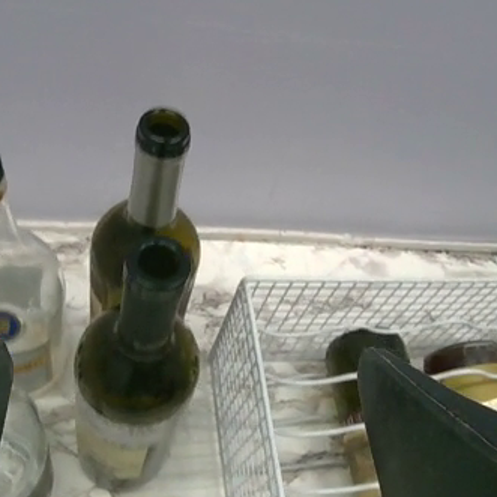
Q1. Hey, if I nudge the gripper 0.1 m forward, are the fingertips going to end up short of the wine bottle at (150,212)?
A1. yes

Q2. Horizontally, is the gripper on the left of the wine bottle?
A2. no

